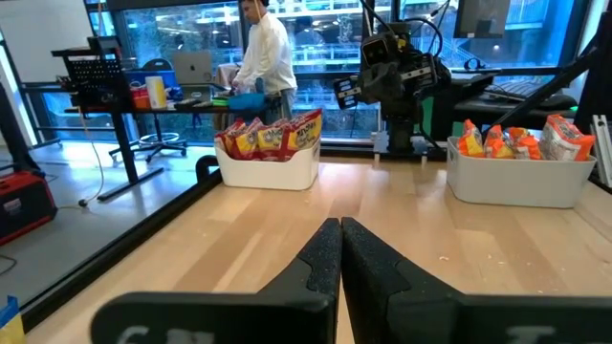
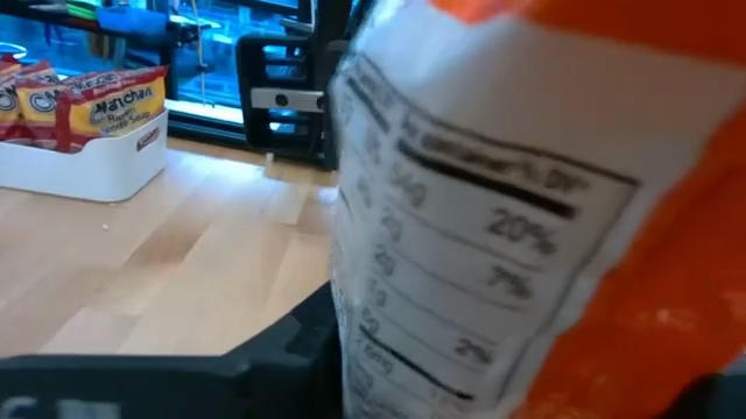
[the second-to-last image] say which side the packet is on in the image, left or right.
Right.
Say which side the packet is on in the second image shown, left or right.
Left.
